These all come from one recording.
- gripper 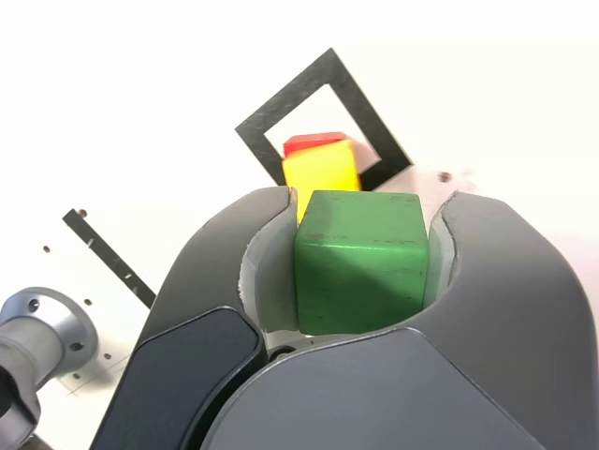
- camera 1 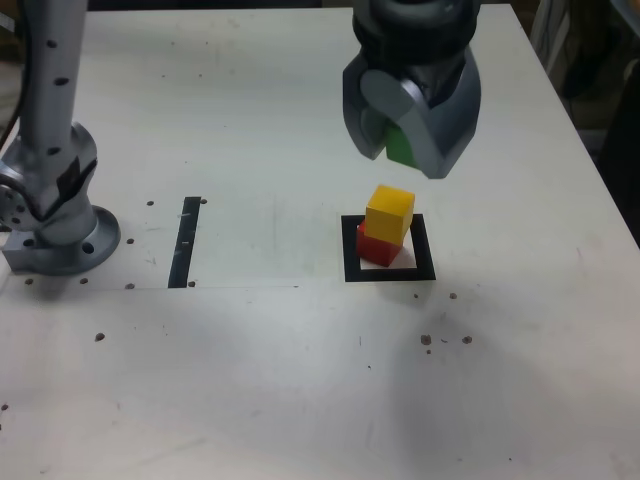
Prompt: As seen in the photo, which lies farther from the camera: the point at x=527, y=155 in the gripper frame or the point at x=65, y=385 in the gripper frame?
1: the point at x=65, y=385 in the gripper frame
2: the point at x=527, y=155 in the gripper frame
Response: 1: the point at x=65, y=385 in the gripper frame

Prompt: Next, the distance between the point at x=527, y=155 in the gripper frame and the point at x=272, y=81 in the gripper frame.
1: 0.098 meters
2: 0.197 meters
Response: 2: 0.197 meters

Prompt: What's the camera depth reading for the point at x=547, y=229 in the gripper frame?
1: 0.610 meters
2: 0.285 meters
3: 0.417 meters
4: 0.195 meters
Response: 2: 0.285 meters

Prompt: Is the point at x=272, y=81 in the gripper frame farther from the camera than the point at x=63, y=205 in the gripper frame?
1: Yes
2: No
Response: 2: No

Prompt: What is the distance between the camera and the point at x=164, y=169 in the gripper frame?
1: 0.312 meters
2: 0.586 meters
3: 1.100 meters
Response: 1: 0.312 meters

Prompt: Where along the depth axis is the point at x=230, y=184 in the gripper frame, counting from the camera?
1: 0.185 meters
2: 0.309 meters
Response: 2: 0.309 meters

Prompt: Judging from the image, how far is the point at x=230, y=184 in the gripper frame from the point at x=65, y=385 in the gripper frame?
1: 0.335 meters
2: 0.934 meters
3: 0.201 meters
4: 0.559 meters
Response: 1: 0.335 meters

